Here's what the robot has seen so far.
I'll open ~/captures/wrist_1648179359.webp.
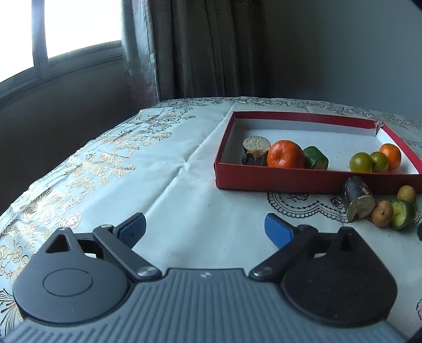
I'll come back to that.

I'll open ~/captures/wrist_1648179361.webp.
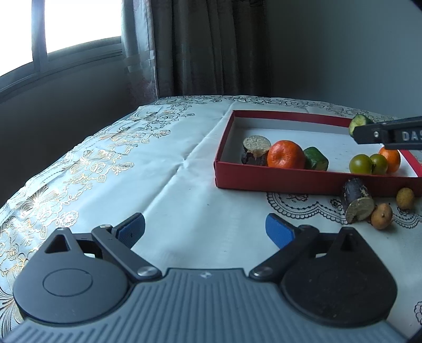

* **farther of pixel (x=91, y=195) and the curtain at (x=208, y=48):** The curtain at (x=208, y=48).
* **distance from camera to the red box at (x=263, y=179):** 7.7 inches.
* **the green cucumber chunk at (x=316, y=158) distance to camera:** 7.8 inches.
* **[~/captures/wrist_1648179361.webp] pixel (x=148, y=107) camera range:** 22.0 inches.
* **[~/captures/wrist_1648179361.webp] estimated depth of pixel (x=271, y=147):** 8.5 inches.
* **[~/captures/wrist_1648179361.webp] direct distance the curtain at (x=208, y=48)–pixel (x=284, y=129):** 24.9 inches.
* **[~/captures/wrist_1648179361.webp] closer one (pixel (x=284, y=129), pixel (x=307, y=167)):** Pixel (x=307, y=167).
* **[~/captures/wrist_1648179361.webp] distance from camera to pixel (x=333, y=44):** 30.5 inches.
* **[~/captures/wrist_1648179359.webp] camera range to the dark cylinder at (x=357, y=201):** 5.6 inches.
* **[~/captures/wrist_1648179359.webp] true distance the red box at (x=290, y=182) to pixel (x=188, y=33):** 28.6 inches.
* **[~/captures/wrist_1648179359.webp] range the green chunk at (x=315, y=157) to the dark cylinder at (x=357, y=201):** 2.9 inches.
